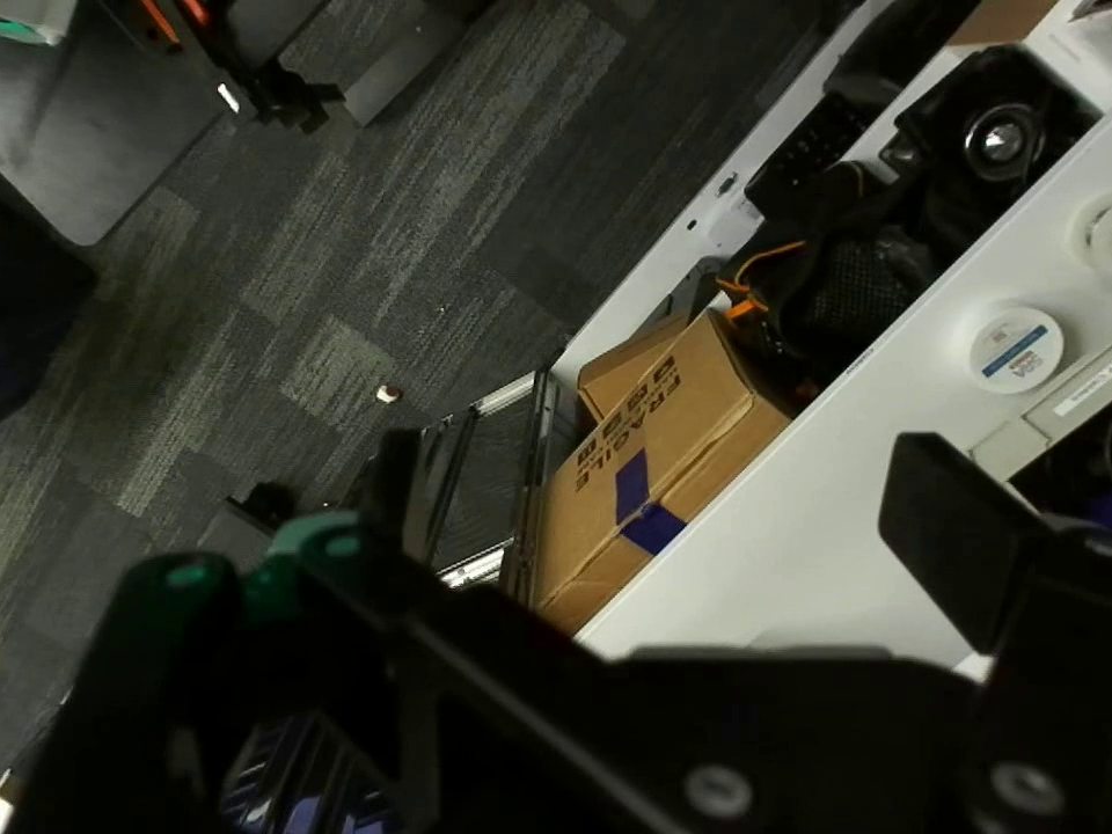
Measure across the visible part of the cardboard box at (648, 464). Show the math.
Actual span ≈ 33.0 cm
Edge pixels: (537, 576), (745, 368)
Span in the image = √((745 − 537)² + (576 − 368)²) = 294 px
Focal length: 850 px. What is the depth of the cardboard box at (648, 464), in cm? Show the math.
Distance = focal length × actual span / span in the image = 850 × 33.0 / 294 = 95.4 cm
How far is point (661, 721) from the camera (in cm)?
7.4
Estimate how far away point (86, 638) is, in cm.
226.5
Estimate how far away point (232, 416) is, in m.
1.975
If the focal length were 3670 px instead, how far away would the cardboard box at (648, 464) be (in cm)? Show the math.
Distance = focal length × actual span / span in the image = 3670 × 33.0 / 294 = 411.9 cm
